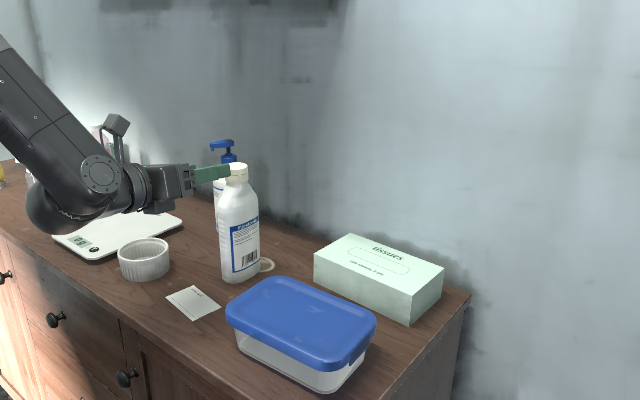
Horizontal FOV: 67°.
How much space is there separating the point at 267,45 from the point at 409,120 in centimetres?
35.3

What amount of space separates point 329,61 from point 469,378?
2.184 ft

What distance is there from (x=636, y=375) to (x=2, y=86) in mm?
928

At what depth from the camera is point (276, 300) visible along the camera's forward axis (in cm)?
71.6

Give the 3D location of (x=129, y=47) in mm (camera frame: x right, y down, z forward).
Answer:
(-512, -410, 1300)

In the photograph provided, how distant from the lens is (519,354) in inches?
33.59

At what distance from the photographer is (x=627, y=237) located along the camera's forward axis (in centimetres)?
69.0

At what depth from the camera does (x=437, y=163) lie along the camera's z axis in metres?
0.840

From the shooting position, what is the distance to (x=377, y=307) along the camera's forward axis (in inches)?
31.43

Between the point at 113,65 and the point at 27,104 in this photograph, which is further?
the point at 113,65

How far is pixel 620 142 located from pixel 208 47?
2.781ft

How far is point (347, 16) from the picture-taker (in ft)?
2.828

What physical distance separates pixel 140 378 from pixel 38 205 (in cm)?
43.0

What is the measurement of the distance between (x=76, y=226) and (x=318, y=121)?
52.3 centimetres

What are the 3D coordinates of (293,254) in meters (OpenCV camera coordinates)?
(-0.054, 0.110, 0.976)

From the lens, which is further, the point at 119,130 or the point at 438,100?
the point at 438,100

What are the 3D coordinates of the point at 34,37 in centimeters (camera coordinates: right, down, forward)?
(-94.9, -54.0, 160.7)

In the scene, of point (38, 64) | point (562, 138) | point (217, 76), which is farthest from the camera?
point (38, 64)

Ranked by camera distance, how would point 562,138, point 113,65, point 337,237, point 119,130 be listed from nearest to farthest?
point 119,130 → point 562,138 → point 337,237 → point 113,65

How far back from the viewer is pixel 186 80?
46.99 inches

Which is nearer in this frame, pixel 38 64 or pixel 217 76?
pixel 217 76

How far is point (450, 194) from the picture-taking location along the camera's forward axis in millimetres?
842

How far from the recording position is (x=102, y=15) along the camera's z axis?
1333 mm
